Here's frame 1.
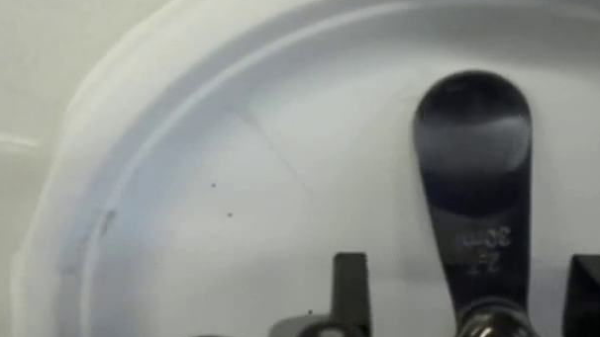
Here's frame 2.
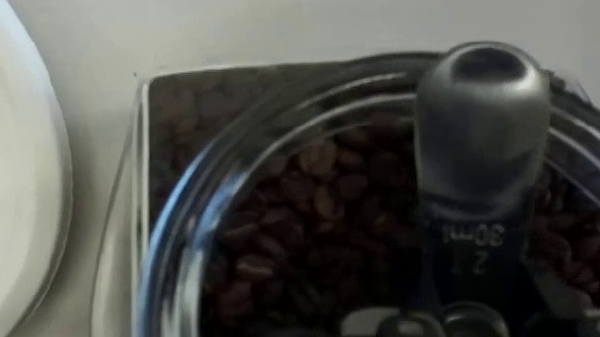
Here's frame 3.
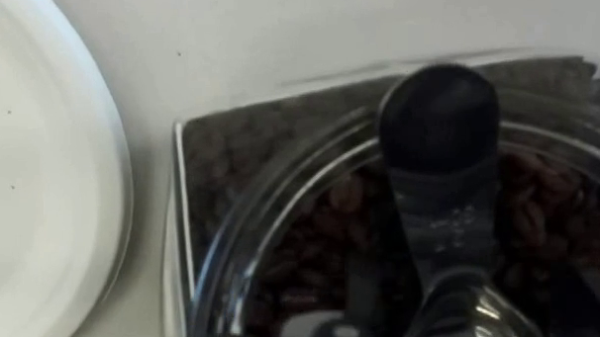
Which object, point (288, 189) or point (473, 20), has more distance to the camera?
As for point (288, 189) and point (473, 20), the farther away is point (473, 20).
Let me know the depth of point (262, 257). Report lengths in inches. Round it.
The camera sees point (262, 257) at a depth of 6 in.
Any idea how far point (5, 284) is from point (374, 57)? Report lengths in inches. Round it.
The actual distance between point (5, 284) and point (374, 57) is close to 7 in.
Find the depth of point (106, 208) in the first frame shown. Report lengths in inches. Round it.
Looking through the camera, point (106, 208) in the first frame shown is about 7 in away.
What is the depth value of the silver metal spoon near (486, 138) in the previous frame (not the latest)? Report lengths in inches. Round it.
The scene depth at the silver metal spoon near (486, 138) in the previous frame (not the latest) is 6 in.
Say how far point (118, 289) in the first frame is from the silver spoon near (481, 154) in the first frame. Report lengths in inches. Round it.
Measured point to point, point (118, 289) in the first frame and the silver spoon near (481, 154) in the first frame are 4 in apart.
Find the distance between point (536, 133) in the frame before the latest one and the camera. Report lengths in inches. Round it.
From the lens, point (536, 133) in the frame before the latest one is about 6 in away.
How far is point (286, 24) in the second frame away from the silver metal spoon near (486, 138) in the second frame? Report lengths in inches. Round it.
Measured point to point, point (286, 24) in the second frame and the silver metal spoon near (486, 138) in the second frame are 5 in apart.
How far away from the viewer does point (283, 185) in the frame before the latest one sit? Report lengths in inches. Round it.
From where the picture was taken, point (283, 185) in the frame before the latest one is about 8 in away.
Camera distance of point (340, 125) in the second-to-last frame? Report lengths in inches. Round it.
In camera coordinates, point (340, 125) in the second-to-last frame has a depth of 7 in.
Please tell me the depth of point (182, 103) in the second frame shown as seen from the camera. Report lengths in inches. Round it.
The depth of point (182, 103) in the second frame shown is 8 in.
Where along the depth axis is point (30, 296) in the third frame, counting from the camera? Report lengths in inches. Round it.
The picture puts point (30, 296) in the third frame at a depth of 12 in.
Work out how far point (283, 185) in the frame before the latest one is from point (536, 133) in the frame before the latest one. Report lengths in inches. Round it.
A string stretched from point (283, 185) in the frame before the latest one to point (536, 133) in the frame before the latest one would measure 3 in.
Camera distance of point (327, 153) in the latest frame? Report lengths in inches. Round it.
Point (327, 153) in the latest frame is at a depth of 6 in.
